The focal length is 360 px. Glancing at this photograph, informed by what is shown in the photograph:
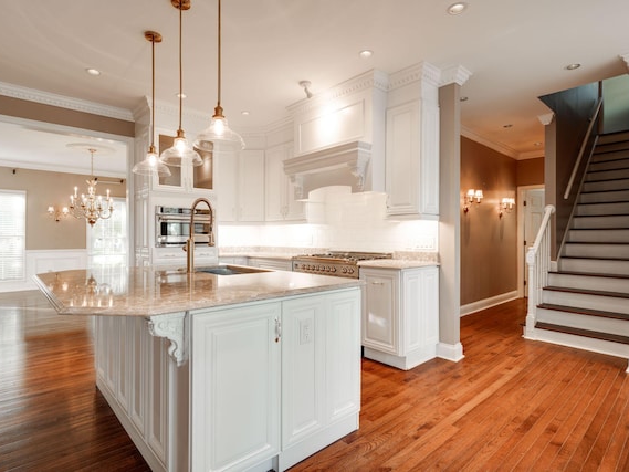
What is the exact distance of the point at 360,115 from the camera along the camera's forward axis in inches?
147

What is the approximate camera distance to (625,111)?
21.8 ft

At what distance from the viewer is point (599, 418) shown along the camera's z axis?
2472 mm

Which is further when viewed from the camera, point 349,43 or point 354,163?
point 354,163

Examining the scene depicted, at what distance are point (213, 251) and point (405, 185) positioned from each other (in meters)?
2.68

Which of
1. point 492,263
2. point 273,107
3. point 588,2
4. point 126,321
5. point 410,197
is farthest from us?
point 492,263

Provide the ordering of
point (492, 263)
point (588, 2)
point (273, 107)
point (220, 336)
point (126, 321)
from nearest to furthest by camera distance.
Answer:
point (220, 336)
point (126, 321)
point (588, 2)
point (273, 107)
point (492, 263)

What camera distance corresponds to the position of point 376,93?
12.1 feet

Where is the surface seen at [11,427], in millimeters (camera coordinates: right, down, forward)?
(-1946, 1228, 2229)

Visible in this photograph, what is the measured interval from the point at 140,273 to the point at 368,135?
251 cm

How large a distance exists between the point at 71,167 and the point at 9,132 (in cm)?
260

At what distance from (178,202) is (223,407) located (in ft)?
11.1

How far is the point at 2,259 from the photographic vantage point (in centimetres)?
729

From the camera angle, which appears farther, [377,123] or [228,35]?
[377,123]

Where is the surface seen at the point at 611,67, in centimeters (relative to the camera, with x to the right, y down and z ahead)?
(289, -164, 357)

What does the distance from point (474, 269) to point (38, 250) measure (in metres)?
8.74

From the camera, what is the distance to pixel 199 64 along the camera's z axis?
11.0 ft

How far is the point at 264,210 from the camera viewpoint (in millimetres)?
5466

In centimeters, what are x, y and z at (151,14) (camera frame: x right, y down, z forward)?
(-120, -163, 259)

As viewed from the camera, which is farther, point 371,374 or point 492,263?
point 492,263

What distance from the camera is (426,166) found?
3.58 metres

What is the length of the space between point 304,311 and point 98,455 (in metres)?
1.41

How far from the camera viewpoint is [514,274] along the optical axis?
6736 millimetres
